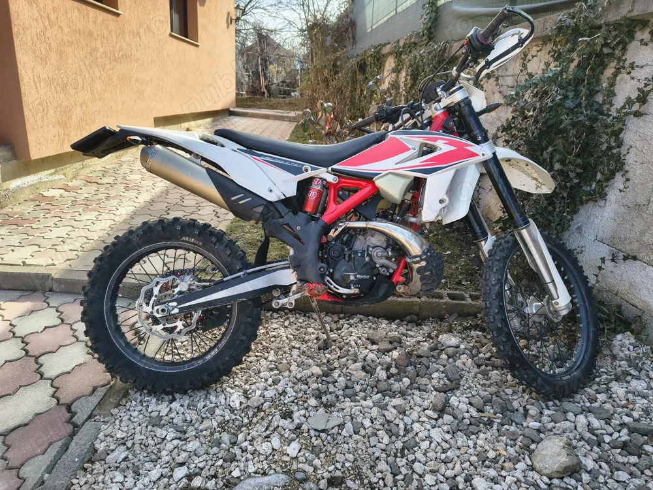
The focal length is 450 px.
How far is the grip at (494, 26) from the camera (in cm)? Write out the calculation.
Endpoints: (479, 41), (509, 13)
Actual span ≈ 14.3 cm
Apparent span = √((509 - 479)² + (41 - 13)²) = 41 px
Depth = focal length · actual span / apparent span = 450 · 14.3 / 41 = 157.0 cm
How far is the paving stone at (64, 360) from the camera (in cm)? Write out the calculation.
Endpoints: (38, 370), (87, 349)
Actual span ≈ 21.2 cm
Apparent span = √((87 - 38)² + (370 - 349)²) = 53 px
Depth = focal length · actual span / apparent span = 450 · 21.2 / 53 = 180.0 cm
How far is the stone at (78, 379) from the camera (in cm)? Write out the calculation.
Endpoints: (54, 396), (105, 369)
Actual span ≈ 21.6 cm
Apparent span = √((105 - 54)² + (396 - 369)²) = 58 px
Depth = focal length · actual span / apparent span = 450 · 21.6 / 58 = 167.6 cm
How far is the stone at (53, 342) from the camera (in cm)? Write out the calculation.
Endpoints: (26, 349), (72, 331)
Actual span ≈ 21.2 cm
Apparent span = √((72 - 26)² + (349 - 331)²) = 49 px
Depth = focal length · actual span / apparent span = 450 · 21.2 / 49 = 194.7 cm
